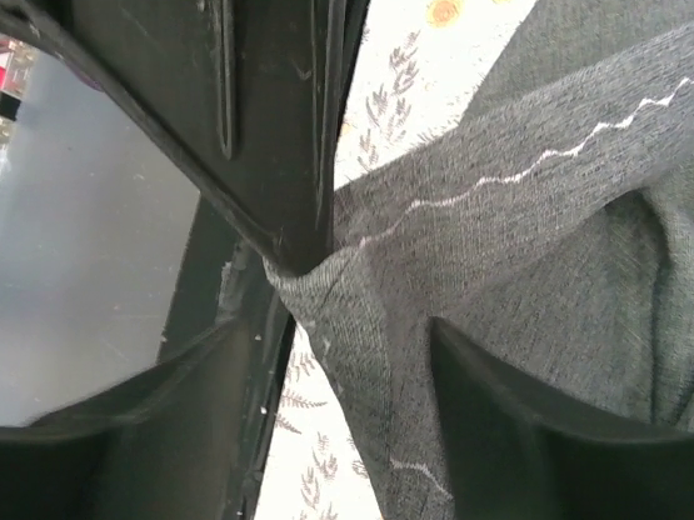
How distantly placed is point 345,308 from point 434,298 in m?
0.035

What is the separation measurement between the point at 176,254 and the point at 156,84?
33.3cm

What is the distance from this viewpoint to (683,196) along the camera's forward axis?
0.238 metres

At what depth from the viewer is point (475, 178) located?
0.432ft

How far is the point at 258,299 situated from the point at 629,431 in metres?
0.310

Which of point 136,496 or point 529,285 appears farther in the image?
point 529,285

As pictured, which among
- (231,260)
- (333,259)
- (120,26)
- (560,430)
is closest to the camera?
(560,430)

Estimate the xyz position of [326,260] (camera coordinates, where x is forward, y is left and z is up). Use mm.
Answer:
(118, 5, 0)

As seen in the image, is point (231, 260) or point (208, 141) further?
point (231, 260)

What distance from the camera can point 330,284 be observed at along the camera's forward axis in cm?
11.5

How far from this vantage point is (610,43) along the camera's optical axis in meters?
0.272

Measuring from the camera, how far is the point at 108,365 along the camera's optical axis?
1.411ft

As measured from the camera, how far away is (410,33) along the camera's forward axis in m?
0.342

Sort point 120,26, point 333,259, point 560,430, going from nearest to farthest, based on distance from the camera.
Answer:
point 560,430 → point 120,26 → point 333,259

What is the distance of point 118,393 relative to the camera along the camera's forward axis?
88 millimetres

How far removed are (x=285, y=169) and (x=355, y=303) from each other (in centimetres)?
3.5

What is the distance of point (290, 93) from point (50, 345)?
48.4 cm

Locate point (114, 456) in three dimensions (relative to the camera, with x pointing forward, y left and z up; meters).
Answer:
(0.064, 0.031, -0.026)

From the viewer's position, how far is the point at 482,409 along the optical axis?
0.094 m

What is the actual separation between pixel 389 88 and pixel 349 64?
4.4 centimetres

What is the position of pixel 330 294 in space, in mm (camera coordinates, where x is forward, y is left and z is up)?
(115, 4, -8)

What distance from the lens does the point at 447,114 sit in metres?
0.315

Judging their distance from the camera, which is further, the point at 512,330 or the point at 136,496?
the point at 512,330
